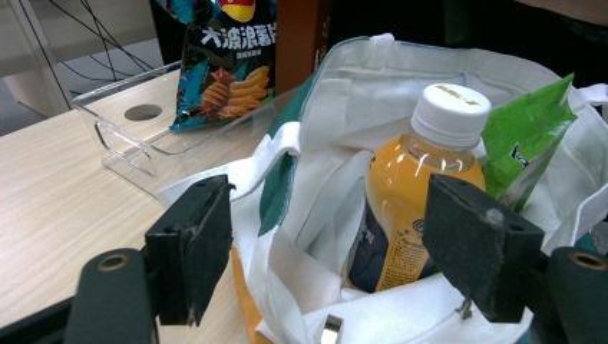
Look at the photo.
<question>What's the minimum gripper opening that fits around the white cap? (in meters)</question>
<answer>Around 0.028 m</answer>
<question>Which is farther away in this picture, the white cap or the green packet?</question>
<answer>The green packet</answer>
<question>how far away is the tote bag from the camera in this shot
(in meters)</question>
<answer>Around 0.161 m</answer>
